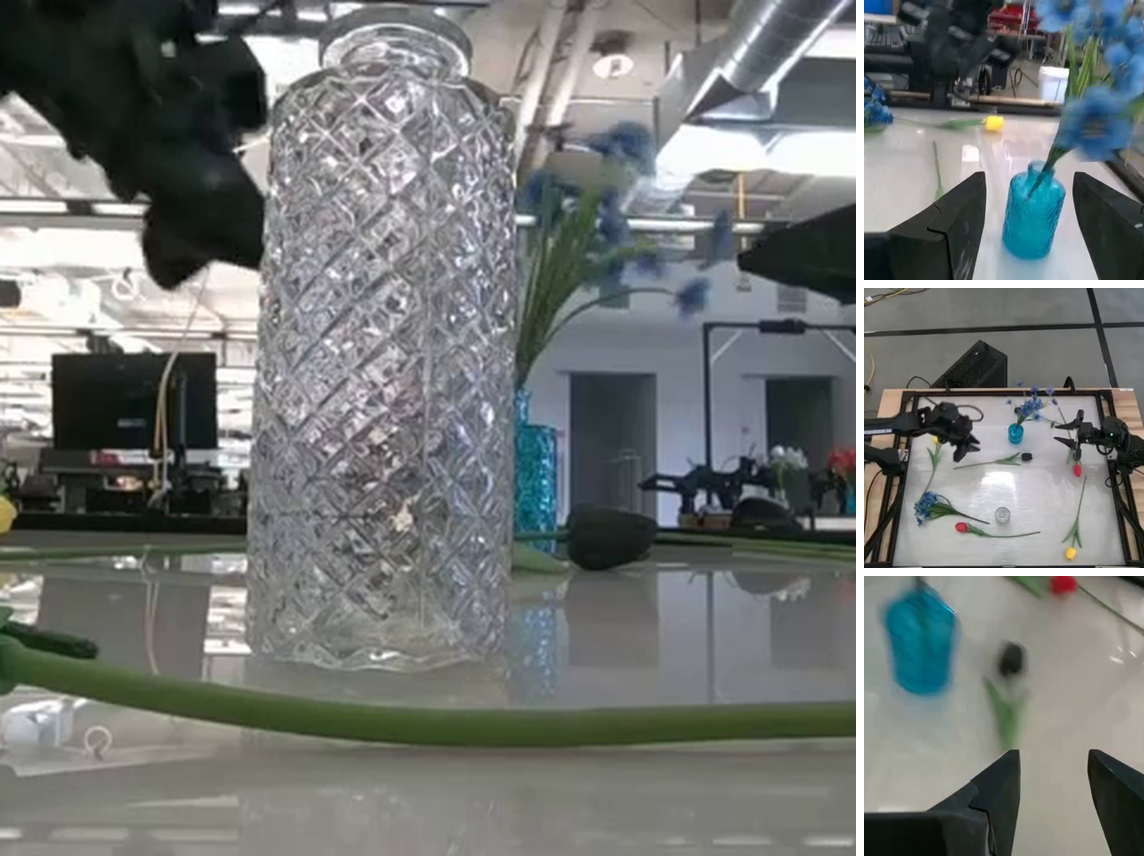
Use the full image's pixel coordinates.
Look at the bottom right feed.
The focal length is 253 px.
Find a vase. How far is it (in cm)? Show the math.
Position in the image: (921, 645)
Endpoints: (890, 646), (955, 635)
Size in the image = √((955 − 890)² + (646 − 635)²) = 66 px
Real size ≈ 5.8 cm
Depth = focal length × real size ÷ size in the image = 253 × 5.8 ÷ 66 = 22.2 cm
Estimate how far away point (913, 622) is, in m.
0.207
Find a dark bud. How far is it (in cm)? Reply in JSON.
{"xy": [1010, 658], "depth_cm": 31.3}
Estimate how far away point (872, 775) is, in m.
0.233
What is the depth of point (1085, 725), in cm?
34.8
